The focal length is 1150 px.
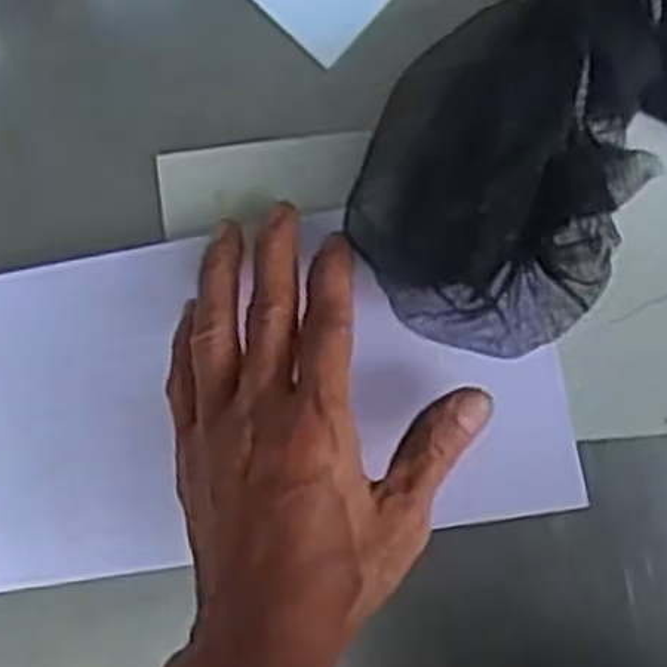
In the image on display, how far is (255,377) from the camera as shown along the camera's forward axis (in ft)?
1.429

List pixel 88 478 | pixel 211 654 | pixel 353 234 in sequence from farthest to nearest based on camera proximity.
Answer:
pixel 88 478 → pixel 353 234 → pixel 211 654

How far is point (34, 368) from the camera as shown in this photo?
1.668ft

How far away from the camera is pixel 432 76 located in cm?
44.6

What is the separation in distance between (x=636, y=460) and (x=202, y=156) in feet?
0.734

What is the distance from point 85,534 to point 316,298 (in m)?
0.156

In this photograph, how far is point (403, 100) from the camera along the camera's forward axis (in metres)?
0.448

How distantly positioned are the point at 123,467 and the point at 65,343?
6.0cm

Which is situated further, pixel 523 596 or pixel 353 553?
pixel 523 596

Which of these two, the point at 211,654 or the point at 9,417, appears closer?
the point at 211,654

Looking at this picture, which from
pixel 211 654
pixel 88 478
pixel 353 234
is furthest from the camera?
pixel 88 478

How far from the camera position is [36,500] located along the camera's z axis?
0.511 metres

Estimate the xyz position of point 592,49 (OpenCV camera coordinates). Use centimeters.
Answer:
(9.7, -10.7, 43.1)

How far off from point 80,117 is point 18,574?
0.205 meters

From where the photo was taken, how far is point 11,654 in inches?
21.31

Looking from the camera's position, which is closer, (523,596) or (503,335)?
(503,335)

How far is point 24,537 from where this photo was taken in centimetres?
51.2

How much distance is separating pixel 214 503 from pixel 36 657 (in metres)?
0.175

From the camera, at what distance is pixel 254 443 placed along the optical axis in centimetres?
41.3

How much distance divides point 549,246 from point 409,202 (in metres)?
0.056

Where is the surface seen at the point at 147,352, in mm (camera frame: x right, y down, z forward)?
(-81, 8, 501)

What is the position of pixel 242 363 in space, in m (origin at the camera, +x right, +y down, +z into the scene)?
(-0.035, 0.012, 0.444)

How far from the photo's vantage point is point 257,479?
16.19 inches
